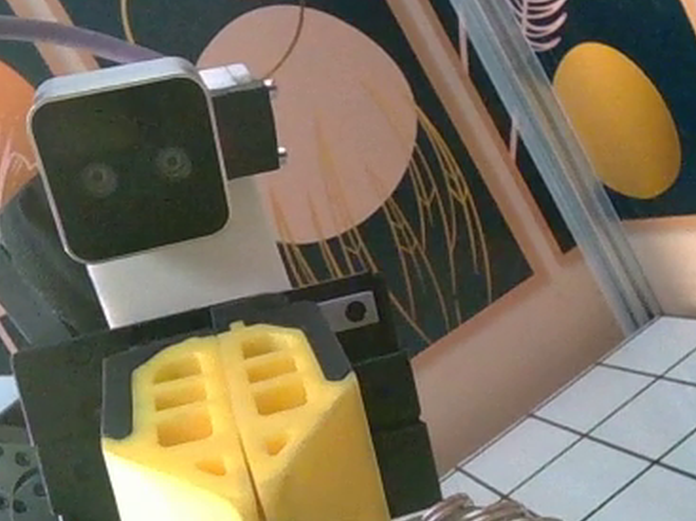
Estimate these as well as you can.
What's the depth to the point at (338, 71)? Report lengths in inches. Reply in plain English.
The point at (338, 71) sits 32.5 in from the camera.
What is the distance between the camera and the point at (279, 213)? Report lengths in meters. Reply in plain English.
Relative to the camera, the point at (279, 213) sits at a depth of 0.806 m.
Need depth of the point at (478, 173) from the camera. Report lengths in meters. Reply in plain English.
The depth of the point at (478, 173) is 0.874 m.
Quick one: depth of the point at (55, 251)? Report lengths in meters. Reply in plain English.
Measured from the camera, the point at (55, 251) is 0.249 m away.
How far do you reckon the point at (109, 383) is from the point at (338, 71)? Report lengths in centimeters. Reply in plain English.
The direct distance between the point at (109, 383) and the point at (338, 71) works out to 70.9 cm.
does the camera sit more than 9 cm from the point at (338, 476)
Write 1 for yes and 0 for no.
1
